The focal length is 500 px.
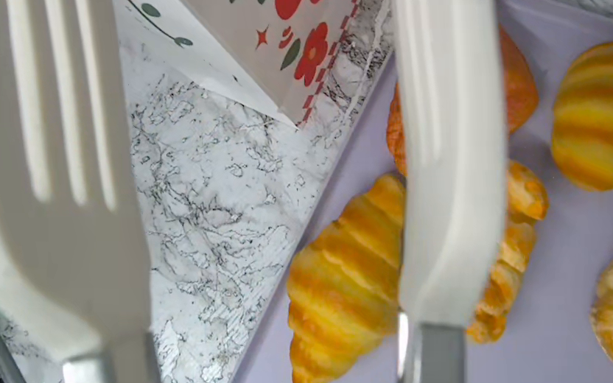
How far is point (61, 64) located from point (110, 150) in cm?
1.6

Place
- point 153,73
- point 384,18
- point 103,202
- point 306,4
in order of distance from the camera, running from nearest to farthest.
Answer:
point 103,202
point 306,4
point 384,18
point 153,73

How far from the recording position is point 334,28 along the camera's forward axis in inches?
14.88

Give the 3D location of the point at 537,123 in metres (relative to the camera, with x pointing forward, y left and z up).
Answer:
(0.357, -0.164, 0.047)

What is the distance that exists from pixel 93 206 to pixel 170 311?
0.355 m

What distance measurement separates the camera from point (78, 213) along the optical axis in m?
0.073

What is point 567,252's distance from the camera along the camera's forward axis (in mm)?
342

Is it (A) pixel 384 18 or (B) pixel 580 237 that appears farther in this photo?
(A) pixel 384 18

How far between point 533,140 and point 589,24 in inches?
3.47

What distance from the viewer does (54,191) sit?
0.070m

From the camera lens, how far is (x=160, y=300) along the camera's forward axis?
1.362 ft

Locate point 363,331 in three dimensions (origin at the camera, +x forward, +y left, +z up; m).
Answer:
(0.328, -0.036, -0.082)

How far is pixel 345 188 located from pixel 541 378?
0.175 meters

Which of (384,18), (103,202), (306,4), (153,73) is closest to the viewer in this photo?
(103,202)

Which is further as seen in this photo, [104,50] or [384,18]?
[384,18]

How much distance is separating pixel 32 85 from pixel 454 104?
5.9 centimetres

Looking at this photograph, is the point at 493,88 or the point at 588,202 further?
the point at 588,202

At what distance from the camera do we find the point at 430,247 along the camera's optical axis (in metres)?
0.064

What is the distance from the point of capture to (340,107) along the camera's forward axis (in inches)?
15.70

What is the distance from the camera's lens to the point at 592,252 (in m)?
0.338

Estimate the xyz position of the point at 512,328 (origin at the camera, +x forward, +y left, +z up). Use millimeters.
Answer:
(344, -136, -84)

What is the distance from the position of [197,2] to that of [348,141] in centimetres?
19.8

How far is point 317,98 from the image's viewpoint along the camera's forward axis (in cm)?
40.5
